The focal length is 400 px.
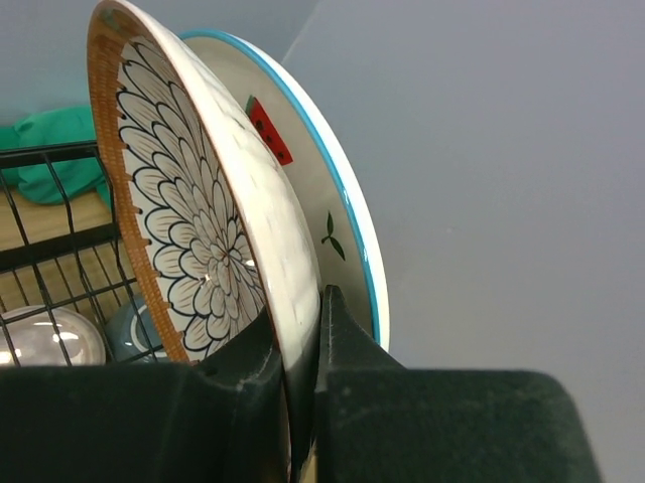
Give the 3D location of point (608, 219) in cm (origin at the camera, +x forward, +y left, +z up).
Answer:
(33.4, -24.1, 2.0)

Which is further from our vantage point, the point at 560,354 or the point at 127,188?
the point at 560,354

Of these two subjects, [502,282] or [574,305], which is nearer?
[574,305]

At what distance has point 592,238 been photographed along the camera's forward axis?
348 millimetres

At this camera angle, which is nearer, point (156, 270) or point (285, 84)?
point (285, 84)

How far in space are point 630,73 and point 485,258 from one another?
0.21 m

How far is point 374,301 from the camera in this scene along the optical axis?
12.5 cm

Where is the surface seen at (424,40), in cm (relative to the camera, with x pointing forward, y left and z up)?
(39.7, -10.0, 20.5)

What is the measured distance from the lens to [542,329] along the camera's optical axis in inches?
16.19

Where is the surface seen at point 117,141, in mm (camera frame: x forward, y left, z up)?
(208, 110, 54)

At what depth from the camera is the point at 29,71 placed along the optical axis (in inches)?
14.28

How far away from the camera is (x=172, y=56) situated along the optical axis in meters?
0.10

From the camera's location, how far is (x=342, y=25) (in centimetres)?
46.2

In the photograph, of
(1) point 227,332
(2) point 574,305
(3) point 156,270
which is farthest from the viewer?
(2) point 574,305

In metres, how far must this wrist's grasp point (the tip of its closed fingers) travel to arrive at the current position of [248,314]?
0.06

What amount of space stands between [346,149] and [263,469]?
489 millimetres

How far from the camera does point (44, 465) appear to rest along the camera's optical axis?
0.03 m

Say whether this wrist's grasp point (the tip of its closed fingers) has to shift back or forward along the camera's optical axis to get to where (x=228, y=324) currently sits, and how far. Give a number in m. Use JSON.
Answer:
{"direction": "forward", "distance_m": 0.063}

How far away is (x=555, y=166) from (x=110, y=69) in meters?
0.35

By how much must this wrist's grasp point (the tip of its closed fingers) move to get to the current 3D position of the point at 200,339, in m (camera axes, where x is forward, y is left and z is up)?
(0.073, 0.065, -0.035)

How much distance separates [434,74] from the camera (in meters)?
0.40

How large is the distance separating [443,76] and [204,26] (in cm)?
26.0

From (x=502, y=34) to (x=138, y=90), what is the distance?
311 millimetres

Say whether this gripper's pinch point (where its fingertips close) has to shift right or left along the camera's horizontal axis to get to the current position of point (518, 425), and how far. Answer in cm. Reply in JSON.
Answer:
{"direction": "right", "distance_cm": 2.2}

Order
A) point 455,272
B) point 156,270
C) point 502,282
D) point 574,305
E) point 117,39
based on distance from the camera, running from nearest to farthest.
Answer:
point 117,39 → point 156,270 → point 574,305 → point 502,282 → point 455,272

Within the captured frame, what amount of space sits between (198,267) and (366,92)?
33.5 cm

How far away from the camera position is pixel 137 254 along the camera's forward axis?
0.23 meters
